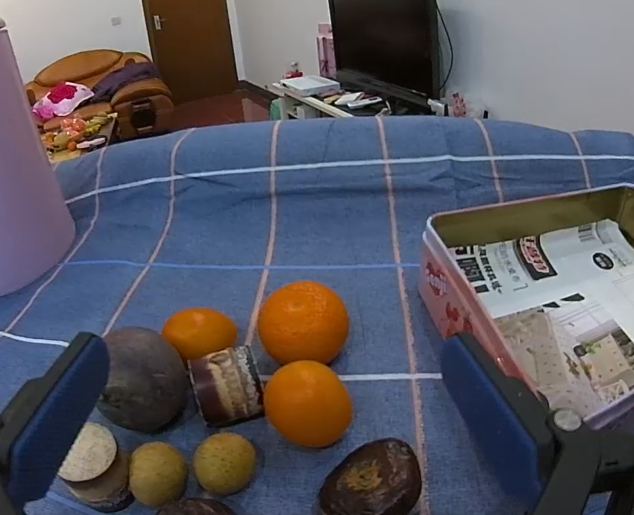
Nearer to camera: pixel 6,198, or pixel 460,64? pixel 6,198
Next, the distance between pixel 29,108 and pixel 460,64. approximately 157.2 centimetres
Looking at this photo, what's the depth of pixel 512,247? approximately 26.3 centimetres
distance from camera to pixel 201,182? approximately 32.4 centimetres
Say the depth of pixel 29,108. approximately 26.2 centimetres
Estimate the camera's range to pixel 518,110. approximately 125.7 centimetres
I want to know how far pixel 320,424 is from the camera. approximately 15.6 centimetres
